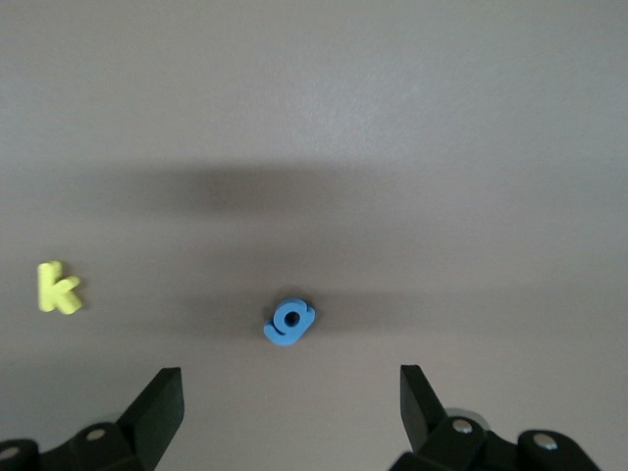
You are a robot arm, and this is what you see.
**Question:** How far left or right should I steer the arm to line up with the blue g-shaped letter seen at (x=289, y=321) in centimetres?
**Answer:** Left by 0.6 cm.

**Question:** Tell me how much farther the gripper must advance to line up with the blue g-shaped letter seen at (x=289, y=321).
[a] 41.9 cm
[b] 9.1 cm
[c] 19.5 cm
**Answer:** [b]

